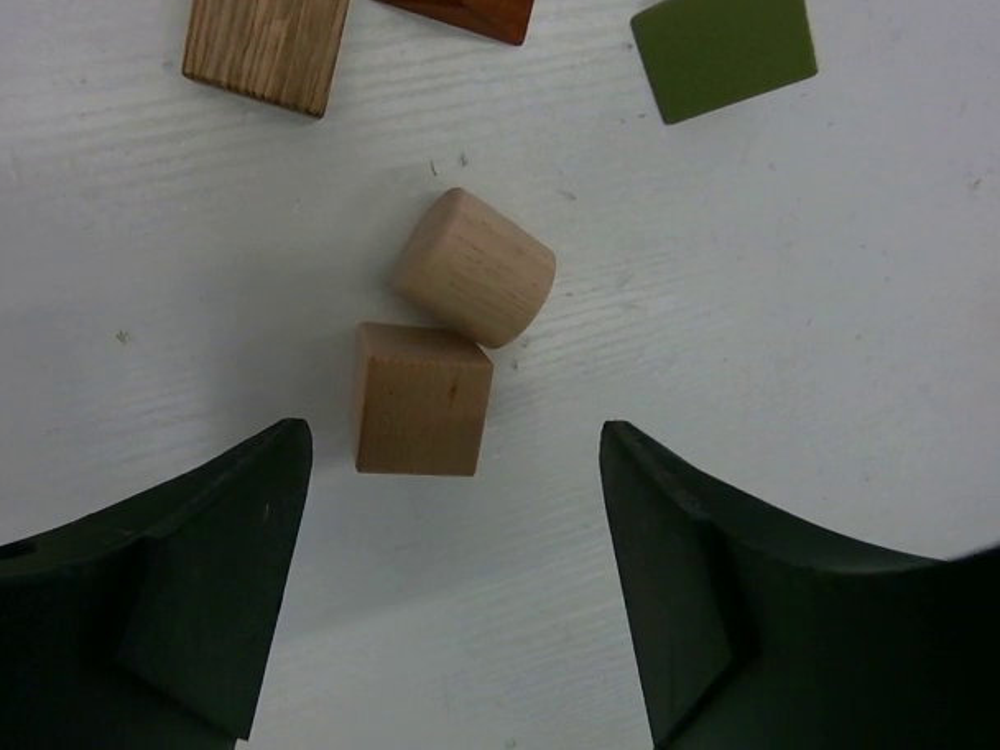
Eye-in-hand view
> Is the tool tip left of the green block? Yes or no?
yes
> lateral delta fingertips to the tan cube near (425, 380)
left by 0.005m
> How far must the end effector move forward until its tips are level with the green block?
0.078m
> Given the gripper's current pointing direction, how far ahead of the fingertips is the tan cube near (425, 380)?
0.013m
